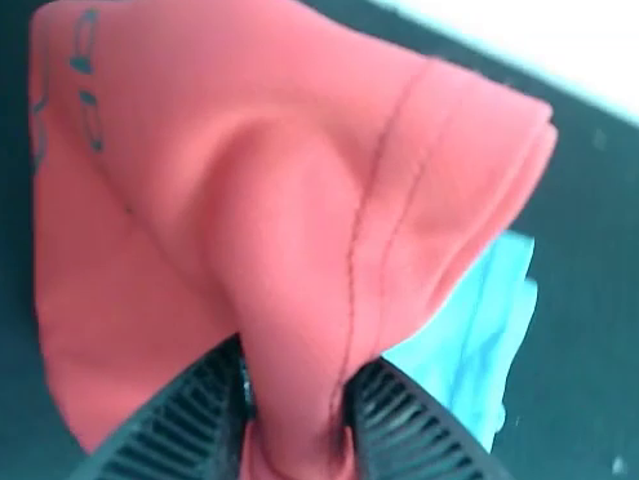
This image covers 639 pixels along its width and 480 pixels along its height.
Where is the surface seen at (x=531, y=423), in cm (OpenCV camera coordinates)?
(11.6, 10.1, 32.2)

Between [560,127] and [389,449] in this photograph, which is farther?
[560,127]

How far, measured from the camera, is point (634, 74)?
0.365 metres

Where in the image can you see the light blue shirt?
(493, 325)

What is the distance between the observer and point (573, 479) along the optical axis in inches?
12.84

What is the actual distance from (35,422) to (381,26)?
261 millimetres

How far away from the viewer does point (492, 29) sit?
1.131ft

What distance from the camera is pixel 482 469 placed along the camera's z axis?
0.297 feet

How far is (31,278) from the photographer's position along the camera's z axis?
9.73 inches

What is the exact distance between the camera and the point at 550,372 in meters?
0.333

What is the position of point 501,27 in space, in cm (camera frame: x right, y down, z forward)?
(10.5, -12.3, 34.5)

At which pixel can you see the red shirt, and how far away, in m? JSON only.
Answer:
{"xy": [266, 222], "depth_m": 0.118}

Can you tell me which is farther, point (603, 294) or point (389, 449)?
point (603, 294)

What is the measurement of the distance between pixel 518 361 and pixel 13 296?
0.839 feet

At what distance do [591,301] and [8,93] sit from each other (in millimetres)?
329

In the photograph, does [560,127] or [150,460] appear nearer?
[150,460]

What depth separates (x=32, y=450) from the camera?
0.777 ft

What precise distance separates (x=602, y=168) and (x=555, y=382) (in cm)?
13.9

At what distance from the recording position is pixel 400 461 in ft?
0.305
